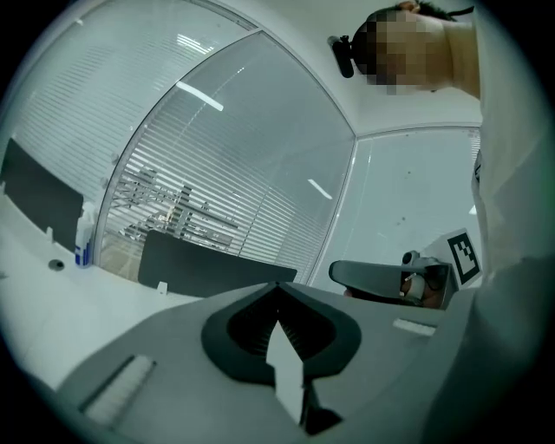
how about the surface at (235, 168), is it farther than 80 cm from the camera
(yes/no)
No
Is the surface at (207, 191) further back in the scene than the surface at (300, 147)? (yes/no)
No
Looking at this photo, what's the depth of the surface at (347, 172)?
108.5 cm
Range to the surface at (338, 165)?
100.2 cm
